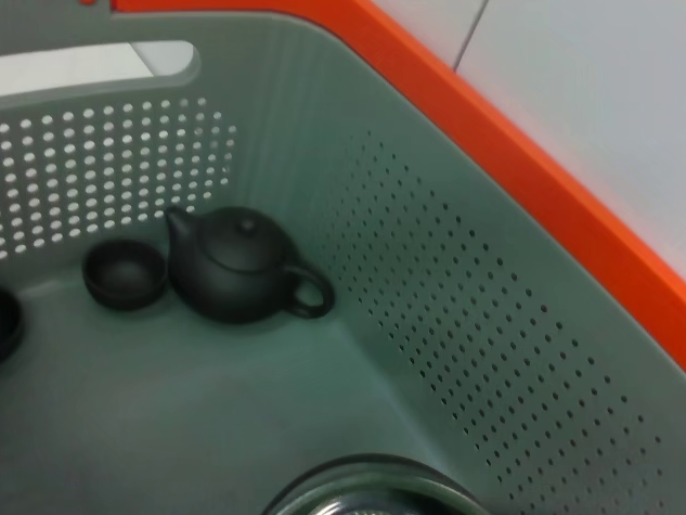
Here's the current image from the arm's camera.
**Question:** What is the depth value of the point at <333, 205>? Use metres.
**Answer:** 0.408 m

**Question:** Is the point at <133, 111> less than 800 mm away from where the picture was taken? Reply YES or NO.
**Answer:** YES

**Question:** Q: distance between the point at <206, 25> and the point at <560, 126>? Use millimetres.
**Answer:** 180 mm

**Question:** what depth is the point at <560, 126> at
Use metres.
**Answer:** 0.293 m

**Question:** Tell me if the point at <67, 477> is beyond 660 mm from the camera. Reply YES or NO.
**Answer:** NO

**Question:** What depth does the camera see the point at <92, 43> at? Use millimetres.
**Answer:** 307 mm

